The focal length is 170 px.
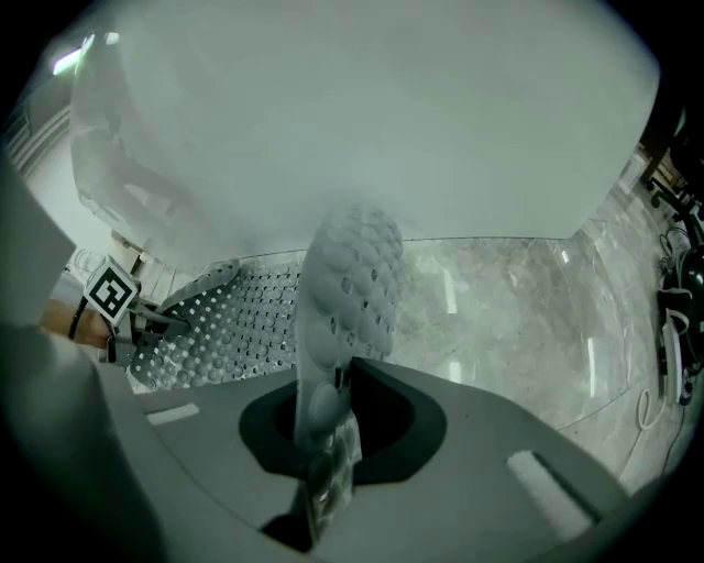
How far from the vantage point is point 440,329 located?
20.5cm

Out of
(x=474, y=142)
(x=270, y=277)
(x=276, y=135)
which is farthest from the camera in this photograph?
(x=270, y=277)

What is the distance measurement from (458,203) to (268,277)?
37.8 cm

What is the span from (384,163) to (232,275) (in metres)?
0.43

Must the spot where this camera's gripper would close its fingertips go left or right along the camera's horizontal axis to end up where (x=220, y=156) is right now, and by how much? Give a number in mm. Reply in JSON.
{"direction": "left", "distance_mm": 173}

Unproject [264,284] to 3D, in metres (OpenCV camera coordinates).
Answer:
(-0.189, 0.014, 0.338)

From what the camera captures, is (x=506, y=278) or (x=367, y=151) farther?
(x=506, y=278)

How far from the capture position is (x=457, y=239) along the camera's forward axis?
26.0 centimetres

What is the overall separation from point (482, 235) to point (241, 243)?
0.50 m

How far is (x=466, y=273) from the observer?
0.23 m

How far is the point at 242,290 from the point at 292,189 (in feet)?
0.89

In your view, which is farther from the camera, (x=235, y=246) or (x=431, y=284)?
(x=235, y=246)

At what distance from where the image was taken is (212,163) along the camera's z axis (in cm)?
16.8

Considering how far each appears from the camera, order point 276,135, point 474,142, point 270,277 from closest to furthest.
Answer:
point 474,142 → point 276,135 → point 270,277

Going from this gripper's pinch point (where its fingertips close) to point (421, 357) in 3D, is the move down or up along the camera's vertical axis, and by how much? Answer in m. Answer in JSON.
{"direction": "down", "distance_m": 0.053}

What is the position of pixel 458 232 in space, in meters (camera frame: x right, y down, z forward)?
(0.180, -0.076, 0.249)

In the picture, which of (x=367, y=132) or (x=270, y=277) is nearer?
(x=367, y=132)

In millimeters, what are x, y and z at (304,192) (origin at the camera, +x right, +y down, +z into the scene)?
(-69, -122, 220)

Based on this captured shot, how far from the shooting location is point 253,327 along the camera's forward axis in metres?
0.30

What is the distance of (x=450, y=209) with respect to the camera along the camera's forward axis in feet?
0.70

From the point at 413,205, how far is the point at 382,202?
1.76 inches

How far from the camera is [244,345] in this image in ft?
0.94

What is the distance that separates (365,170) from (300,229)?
0.16 m

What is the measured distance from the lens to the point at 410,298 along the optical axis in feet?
0.78

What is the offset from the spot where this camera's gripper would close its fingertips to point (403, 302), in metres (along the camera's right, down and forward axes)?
(0.083, -0.016, 0.131)

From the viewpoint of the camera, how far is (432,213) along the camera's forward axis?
0.23 metres

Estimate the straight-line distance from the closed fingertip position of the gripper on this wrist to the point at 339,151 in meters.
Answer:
0.20
